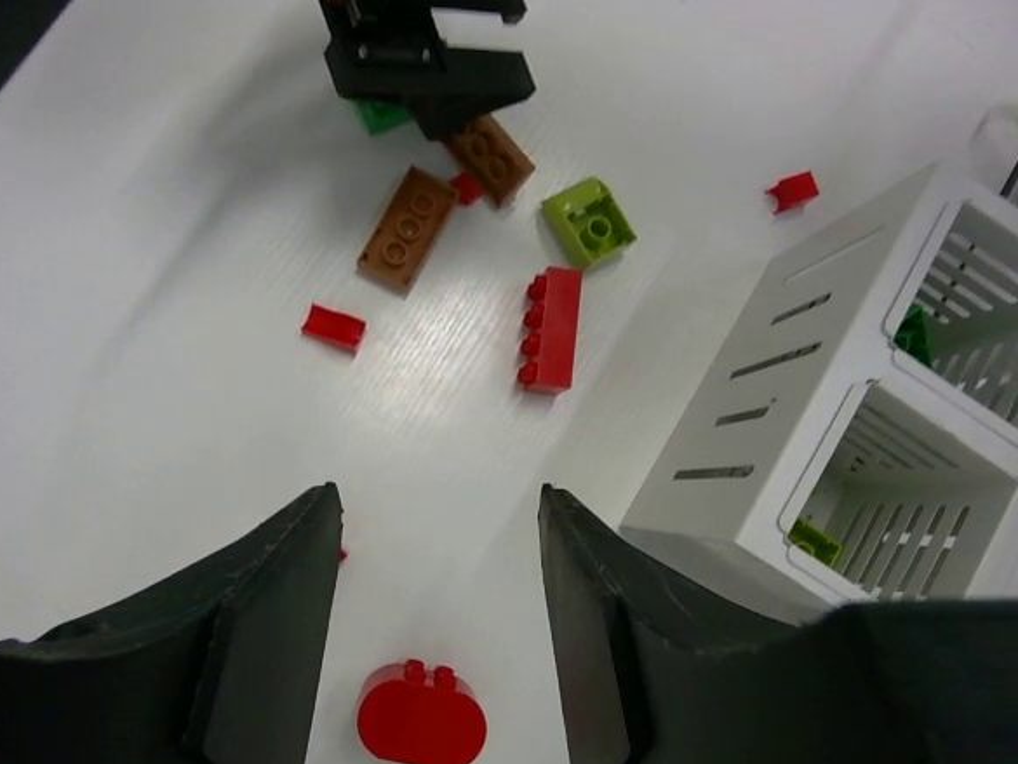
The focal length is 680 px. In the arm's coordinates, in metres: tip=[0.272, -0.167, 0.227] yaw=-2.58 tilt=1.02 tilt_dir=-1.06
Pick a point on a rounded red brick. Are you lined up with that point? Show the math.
Rounded red brick: at (421, 717)
Spot straight below the gripper: (418, 514)
Error right in the image ~ 0.001 m
Error up in the image ~ -0.098 m
Image right, in the arm's axes = (cos(yaw), sin(yaw)) = (cos(-2.58), sin(-2.58)) = (-0.846, -0.533)
Image up, in the arm's axes = (-sin(yaw), cos(yaw)) = (0.533, -0.846)
Move = error right * image right + error up * image up = 0.001 * (-0.846, -0.533) + (-0.098) * (0.533, -0.846) = (-0.053, 0.082) m
Goal = tip + move = (0.272, -0.167) + (-0.053, 0.082) = (0.219, -0.085) m
Distance to move = sqrt((-0.053)**2 + 0.082**2) = 0.098 m
Lined up (within 0.02 m)? 0.098 >= 0.02, so no
